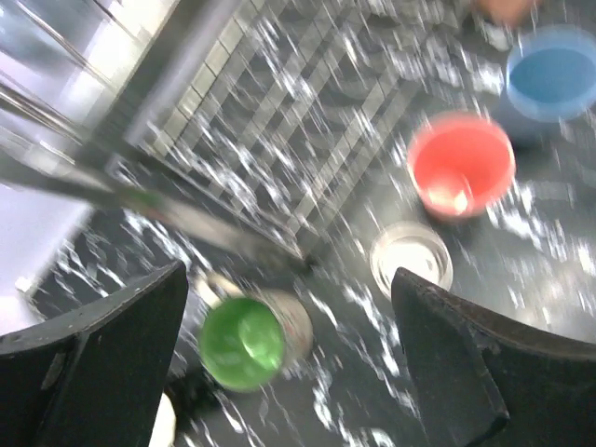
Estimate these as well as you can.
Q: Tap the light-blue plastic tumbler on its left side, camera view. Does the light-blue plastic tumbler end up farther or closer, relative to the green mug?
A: farther
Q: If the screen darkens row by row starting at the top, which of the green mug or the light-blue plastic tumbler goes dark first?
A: the light-blue plastic tumbler
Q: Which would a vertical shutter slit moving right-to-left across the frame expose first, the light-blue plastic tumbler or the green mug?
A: the light-blue plastic tumbler
